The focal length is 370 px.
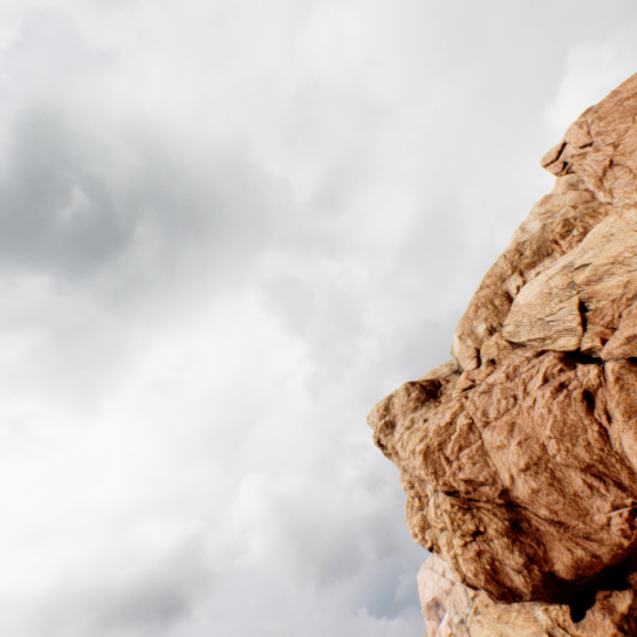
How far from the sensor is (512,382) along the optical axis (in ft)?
85.1

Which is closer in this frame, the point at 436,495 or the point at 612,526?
the point at 612,526

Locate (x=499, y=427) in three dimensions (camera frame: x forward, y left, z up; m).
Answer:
(25.65, -12.25, -7.24)

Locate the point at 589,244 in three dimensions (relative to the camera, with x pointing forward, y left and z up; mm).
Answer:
(30372, -21790, 5941)

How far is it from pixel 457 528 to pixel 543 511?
248 inches

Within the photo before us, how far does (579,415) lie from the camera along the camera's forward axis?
2195 cm

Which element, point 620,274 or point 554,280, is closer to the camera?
point 620,274

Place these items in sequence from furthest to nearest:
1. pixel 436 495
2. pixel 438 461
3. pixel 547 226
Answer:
pixel 547 226 > pixel 436 495 > pixel 438 461

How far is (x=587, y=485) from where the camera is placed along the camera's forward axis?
21.6m

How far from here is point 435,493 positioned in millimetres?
30520

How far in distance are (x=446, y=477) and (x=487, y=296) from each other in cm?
1834

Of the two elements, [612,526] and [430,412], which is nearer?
[612,526]

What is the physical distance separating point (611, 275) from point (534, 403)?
1080cm

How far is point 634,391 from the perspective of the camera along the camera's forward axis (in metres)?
20.7

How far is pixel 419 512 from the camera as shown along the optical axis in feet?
105

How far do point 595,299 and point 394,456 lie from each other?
79.1ft

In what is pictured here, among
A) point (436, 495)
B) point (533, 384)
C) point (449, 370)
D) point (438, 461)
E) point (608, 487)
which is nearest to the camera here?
point (608, 487)

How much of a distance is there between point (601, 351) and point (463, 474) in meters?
11.7

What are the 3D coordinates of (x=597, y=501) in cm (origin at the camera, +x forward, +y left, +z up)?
(2129, -1534, -991)

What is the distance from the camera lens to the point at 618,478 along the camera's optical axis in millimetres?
20667

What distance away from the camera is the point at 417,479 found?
3314 centimetres

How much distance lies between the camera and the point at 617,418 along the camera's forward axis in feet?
68.3

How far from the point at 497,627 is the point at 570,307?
68790 mm
